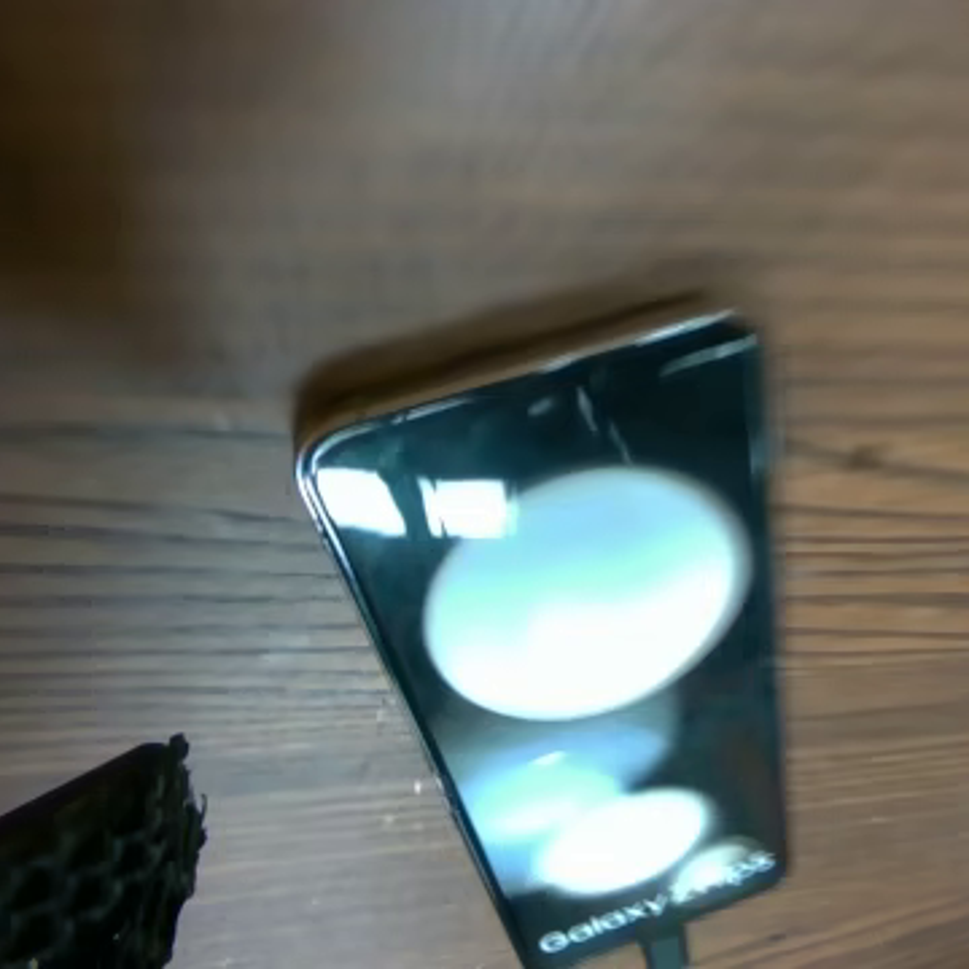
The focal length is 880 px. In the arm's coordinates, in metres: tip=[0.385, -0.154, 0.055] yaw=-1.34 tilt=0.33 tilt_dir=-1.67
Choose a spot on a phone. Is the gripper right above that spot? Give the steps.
Phone: pixel (539, 488)
Where the gripper would land: (506, 525)
Error right in the picture ≈ 0.005 m
Error up in the picture ≈ 0.006 m
Picture right, in the arm's axes = (cos(yaw), sin(yaw)) = (cos(-1.34), sin(-1.34)) = (0.229, -0.973)
Picture up, in the arm's axes = (-sin(yaw), cos(yaw)) = (0.973, 0.229)
Move = error right × picture right + error up × picture up = 0.005 × (0.229, -0.973) + 0.006 × (0.973, 0.229) = (0.007, -0.003) m
Target = tip + move = (0.385, -0.154) + (0.007, -0.003) = (0.392, -0.157) m
Distance to move = √(0.007² + (-0.003)²) = 0.008 m
Lined up (within 0.02 m)? 0.008 < 0.02, so yes
